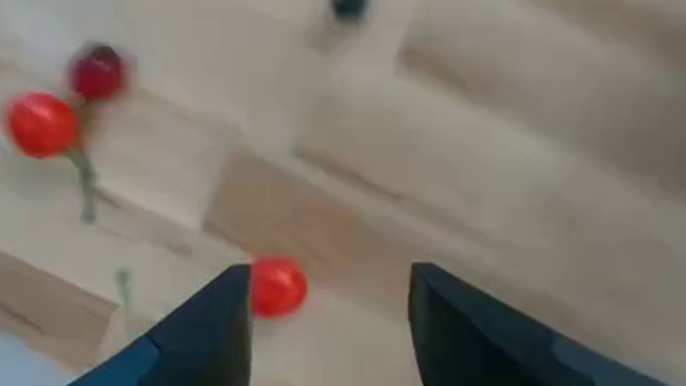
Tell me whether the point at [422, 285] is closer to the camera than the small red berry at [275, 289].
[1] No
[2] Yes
2
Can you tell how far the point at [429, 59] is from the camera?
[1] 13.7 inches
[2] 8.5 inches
2
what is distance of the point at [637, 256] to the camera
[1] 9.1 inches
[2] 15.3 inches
1
